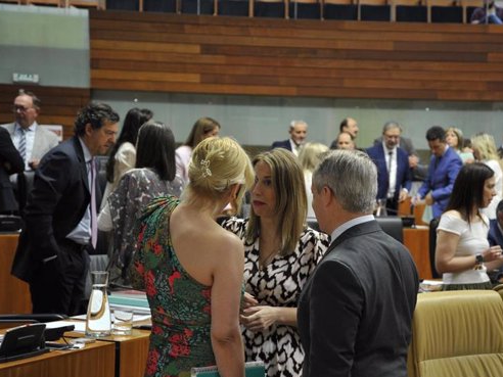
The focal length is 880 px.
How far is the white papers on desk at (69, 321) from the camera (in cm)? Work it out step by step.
Endpoints: (46, 327), (85, 321)
Actual size ~ 15.2 cm
Apparent size = sqrt((85 - 46)**2 + (327 - 321)**2) = 39 px
Depth = focal length * actual size / apparent size = 880 * 15.2 / 39 = 343.0 cm
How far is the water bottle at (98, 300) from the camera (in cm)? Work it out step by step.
Endpoints: (101, 270), (98, 338)
Actual size ~ 24.5 cm
Apparent size = sqrt((101 - 98)**2 + (338 - 270)**2) = 68 px
Depth = focal length * actual size / apparent size = 880 * 24.5 / 68 = 317.1 cm
